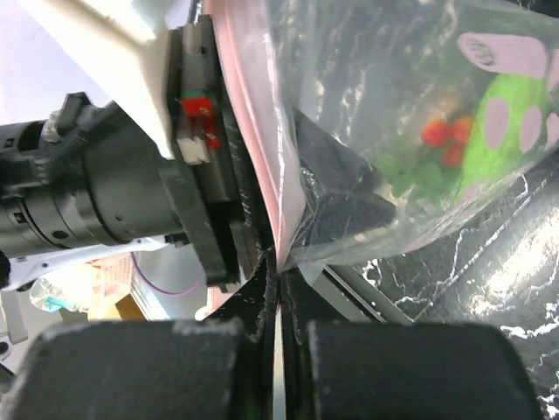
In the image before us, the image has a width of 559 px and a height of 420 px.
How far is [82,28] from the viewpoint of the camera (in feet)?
0.25

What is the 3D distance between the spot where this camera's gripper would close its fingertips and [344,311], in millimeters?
368

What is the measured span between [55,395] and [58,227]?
0.12 m

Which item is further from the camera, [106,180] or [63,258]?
[63,258]

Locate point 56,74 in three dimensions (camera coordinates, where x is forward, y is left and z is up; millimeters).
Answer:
(578, 388, 237)

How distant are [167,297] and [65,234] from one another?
78.7 centimetres

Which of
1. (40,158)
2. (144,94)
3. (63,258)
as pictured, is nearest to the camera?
(144,94)

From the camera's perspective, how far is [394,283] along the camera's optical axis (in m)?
0.42

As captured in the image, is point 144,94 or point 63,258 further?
point 63,258

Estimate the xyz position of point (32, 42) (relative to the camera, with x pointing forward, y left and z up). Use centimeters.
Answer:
(53.0, 39.2, 26.8)

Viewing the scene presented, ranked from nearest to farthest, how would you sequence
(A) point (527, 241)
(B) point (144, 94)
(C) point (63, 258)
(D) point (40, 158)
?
1. (B) point (144, 94)
2. (D) point (40, 158)
3. (A) point (527, 241)
4. (C) point (63, 258)

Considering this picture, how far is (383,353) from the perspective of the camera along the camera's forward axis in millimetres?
32

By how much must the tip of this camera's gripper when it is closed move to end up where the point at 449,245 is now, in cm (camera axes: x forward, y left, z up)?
(22.2, -18.3, -1.5)

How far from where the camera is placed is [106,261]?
85.8 centimetres

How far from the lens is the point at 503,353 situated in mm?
32

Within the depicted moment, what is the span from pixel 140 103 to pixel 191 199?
0.119ft

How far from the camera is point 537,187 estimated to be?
30.8 centimetres

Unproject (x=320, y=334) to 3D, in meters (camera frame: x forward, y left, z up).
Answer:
(0.034, -0.004, -0.012)

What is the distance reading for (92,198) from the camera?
125 millimetres

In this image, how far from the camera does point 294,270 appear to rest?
0.12 m

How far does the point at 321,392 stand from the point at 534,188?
36.2 centimetres

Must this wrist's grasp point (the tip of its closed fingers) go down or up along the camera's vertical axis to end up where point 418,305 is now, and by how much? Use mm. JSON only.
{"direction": "down", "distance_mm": 91}

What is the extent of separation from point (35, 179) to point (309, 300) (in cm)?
10.7

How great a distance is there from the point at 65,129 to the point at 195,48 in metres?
0.06

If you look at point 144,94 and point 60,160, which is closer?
point 144,94

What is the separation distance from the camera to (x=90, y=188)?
12.5 centimetres

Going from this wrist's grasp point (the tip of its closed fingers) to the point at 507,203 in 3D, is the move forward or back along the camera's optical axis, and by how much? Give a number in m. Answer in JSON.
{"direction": "forward", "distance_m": 0.178}
